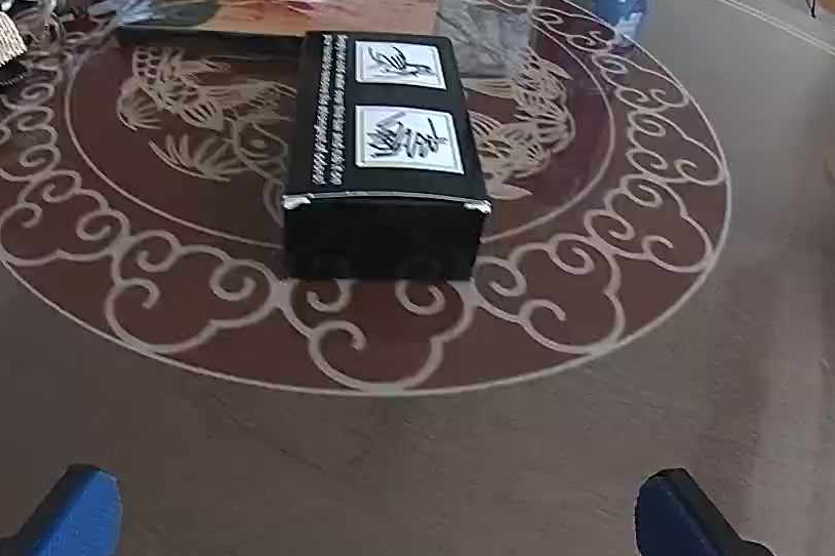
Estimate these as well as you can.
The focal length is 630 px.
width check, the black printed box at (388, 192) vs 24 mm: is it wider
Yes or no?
yes
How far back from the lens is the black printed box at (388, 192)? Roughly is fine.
7 in
